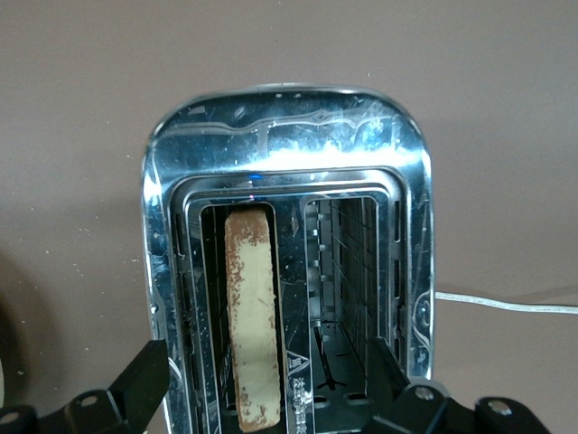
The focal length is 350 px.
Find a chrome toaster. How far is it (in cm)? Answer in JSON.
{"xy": [331, 158], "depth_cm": 17.0}
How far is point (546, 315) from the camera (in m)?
0.385
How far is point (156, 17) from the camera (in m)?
0.321
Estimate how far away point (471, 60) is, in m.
0.341
